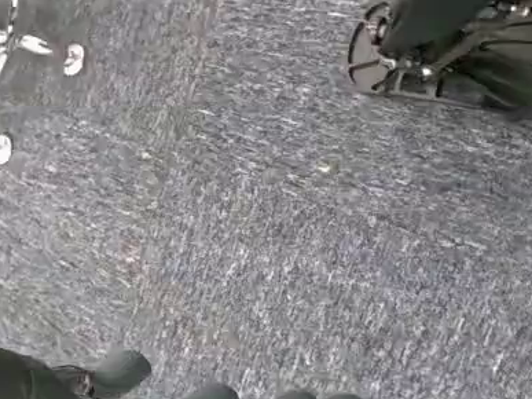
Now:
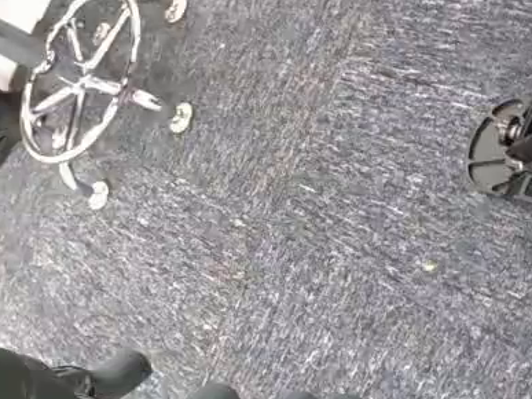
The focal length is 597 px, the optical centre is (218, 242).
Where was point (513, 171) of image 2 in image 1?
[388, 69]
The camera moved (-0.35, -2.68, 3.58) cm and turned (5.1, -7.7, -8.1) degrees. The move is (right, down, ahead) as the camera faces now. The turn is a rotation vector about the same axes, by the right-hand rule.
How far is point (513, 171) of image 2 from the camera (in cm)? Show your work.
Match in image 1: (388, 69)
Lens distortion: small
Without the rotation = (388, 69) rotated by (-5.1, 7.7, 8.1) degrees = (494, 150)
Disparity in y = 150 - 171 = -21 px
Pixels from centre = 150 - 242 = -92 px
Depth = (focal length * move down - pixels from centre * move ahead) / disparity = (597 * (-2.68) - (-92) * 3.58) / (-21) = (-1599.96 - (-329.36)) / (-21) = -1270.6 / (-21) = 60.5 cm
